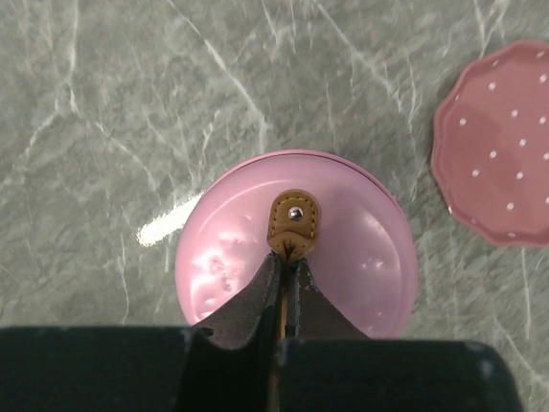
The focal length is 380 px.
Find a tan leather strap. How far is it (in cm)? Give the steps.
Position in the image: (292, 236)
Endpoints: (269, 224), (317, 229)
Apparent size = √((317 - 269)² + (229 - 224)²) = 48 px
Physical size ≈ 1.9 cm
Depth = focal length · physical size / apparent size = 380 · 1.9 / 48 = 15.0 cm
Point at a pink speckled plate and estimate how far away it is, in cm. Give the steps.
Position in the image: (522, 153)
Endpoints: (522, 41), (522, 243)
Apparent size = 243 - 41 = 202 px
Physical size ≈ 19.2 cm
Depth = focal length · physical size / apparent size = 380 · 19.2 / 202 = 36.1 cm
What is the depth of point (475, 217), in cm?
37.4
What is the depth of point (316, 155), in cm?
15.8
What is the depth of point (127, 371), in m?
0.031
